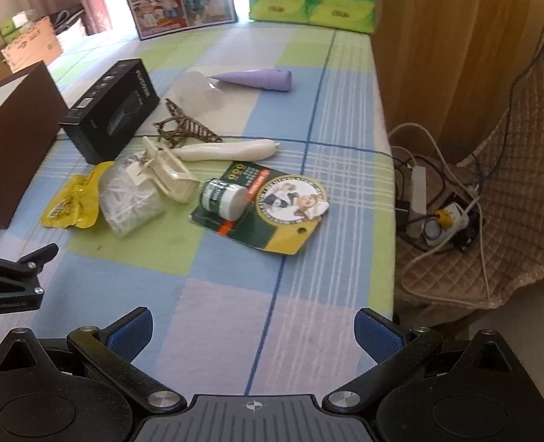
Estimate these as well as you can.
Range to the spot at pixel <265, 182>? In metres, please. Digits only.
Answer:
0.302
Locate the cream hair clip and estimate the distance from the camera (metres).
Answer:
<168, 174>, 0.271m
